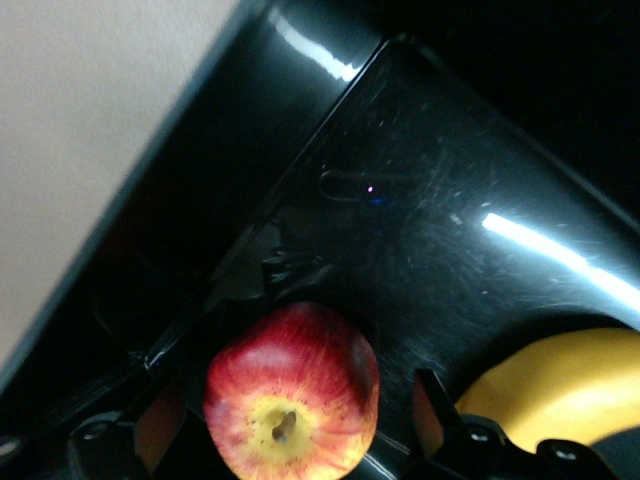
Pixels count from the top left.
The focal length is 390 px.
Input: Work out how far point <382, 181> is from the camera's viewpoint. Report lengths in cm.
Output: Roughly 18.3 centimetres.
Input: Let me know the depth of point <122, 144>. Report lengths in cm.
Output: Depth: 20.3 centimetres.
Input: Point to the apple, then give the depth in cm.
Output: <292, 391>, 13.5 centimetres
